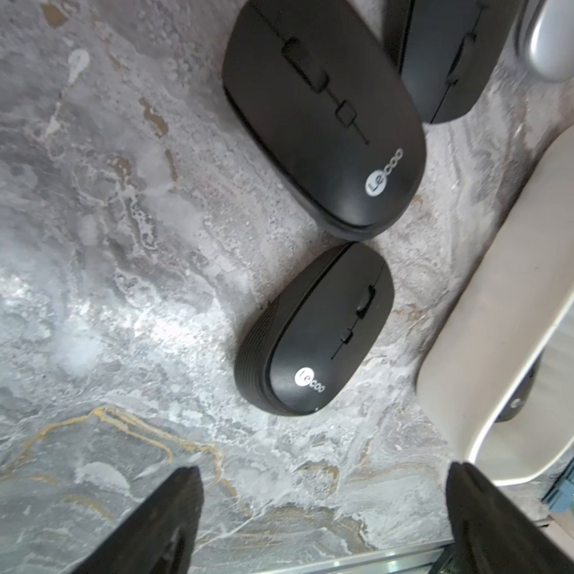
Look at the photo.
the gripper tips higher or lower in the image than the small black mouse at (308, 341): lower
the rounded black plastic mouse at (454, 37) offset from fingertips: 0.05 metres to the right; 0.12 metres up; 0.09 metres forward
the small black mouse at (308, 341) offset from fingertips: 0.01 metres to the left; 0.00 metres up; 0.06 metres forward
